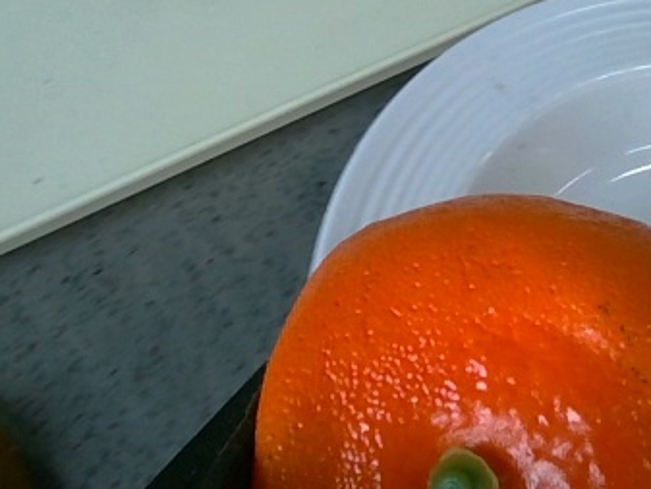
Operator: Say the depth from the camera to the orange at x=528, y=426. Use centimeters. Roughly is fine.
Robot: 7 cm
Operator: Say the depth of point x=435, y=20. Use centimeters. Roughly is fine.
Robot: 26 cm
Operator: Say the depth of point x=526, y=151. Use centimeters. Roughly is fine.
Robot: 20 cm
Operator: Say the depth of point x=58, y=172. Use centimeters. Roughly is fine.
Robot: 24 cm
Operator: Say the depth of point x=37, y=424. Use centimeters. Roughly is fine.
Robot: 20 cm
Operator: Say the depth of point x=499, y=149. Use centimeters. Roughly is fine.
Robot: 20 cm
